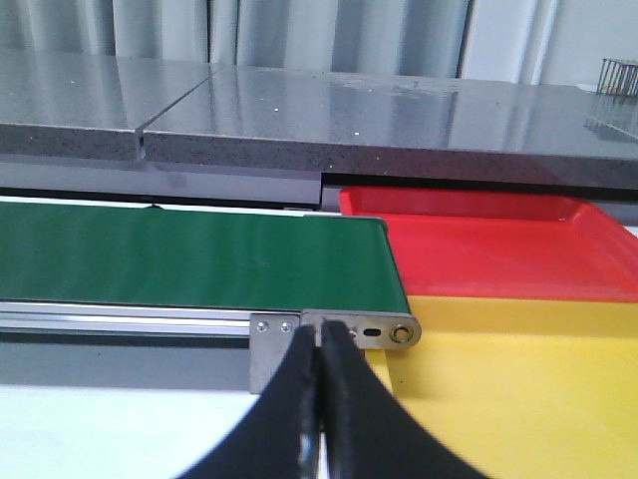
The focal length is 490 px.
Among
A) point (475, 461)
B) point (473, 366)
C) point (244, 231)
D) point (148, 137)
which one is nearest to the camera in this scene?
point (475, 461)

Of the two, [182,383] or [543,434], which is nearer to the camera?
[543,434]

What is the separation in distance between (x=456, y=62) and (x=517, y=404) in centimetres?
101.3

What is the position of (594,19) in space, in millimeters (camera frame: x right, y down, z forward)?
(645, -482, 1146)

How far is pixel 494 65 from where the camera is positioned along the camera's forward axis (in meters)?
1.177

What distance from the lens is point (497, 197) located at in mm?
633

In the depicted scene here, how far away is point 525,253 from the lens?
1.844ft

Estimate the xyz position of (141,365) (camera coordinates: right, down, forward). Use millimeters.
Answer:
(-130, 103, 368)

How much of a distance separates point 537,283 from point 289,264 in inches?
10.93

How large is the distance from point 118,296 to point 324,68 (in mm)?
988

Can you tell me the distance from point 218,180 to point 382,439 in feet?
1.926

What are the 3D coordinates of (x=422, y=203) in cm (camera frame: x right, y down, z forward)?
(13.7, -3.2, 63.5)

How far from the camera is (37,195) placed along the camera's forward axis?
64.1 centimetres

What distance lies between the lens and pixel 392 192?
630 mm

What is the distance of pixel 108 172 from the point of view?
625 millimetres

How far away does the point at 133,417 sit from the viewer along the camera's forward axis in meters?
0.324

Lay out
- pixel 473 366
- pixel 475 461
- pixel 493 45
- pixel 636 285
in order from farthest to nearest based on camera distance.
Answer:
pixel 493 45, pixel 636 285, pixel 473 366, pixel 475 461

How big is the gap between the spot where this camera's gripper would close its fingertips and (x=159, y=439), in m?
0.241

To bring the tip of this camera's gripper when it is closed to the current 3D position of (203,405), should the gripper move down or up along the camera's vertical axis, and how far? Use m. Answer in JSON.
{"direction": "down", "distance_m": 0.089}

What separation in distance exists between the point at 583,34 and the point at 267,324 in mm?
1182

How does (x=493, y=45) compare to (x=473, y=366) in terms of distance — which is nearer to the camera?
(x=473, y=366)

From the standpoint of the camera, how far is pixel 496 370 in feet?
1.243

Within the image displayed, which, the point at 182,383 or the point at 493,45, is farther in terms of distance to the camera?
the point at 493,45

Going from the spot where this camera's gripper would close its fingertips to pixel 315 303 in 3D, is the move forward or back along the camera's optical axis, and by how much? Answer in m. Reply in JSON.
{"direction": "forward", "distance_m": 0.216}

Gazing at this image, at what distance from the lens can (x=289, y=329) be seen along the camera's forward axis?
0.326 metres

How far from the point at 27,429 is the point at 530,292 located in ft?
1.285

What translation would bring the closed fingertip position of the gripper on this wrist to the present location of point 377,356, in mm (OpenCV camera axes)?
(40, 57, 225)
